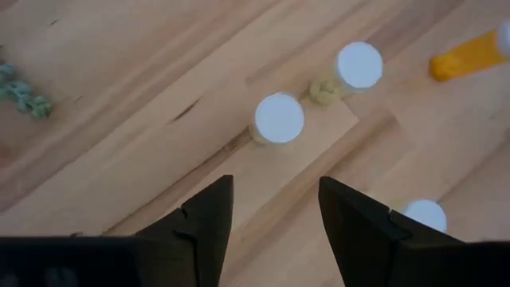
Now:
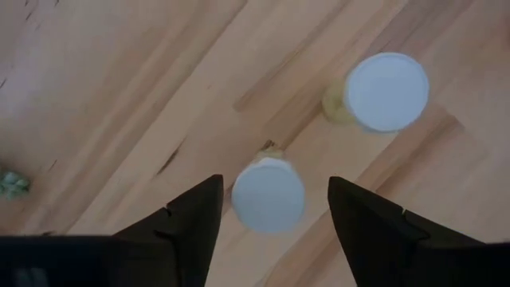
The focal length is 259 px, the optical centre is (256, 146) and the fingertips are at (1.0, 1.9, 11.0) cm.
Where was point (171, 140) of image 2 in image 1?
[190, 96]
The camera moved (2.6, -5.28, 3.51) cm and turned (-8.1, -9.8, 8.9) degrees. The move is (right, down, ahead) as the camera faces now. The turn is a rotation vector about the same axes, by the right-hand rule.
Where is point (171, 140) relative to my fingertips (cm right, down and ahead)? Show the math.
Same point in image 1: (190, 96)
Lens distortion: small
With the camera's turn undone = (190, 96) rotated by (8.1, 9.8, -8.9) degrees = (224, 67)
Disparity in y = 67 - 140 = -73 px
Pixels from centre = 67 - 146 = -79 px
Depth = (focal length × move down - pixels from centre × move ahead) / disparity = (259 × (-5.28) - (-79) × 3.51) / (-73) = (-1367.52 - (-277.29)) / (-73) = -1090.23 / (-73) = 14.9 cm
Right of the camera = (x - centre x) × depth / focal length = (171 - 256) × 14.9 / 259 = -4.9 cm
Down from the camera = (y - centre y) × depth / focal length = (140 - 146) × 14.9 / 259 = -0.3 cm
Offset = (right, down, depth) - fingertips = (-4.9, -0.3, 14.9) - (1.0, 1.9, 11.0) = (-5.9, -2.2, 3.9) cm
If I closed now, would that point be between the fingertips? no
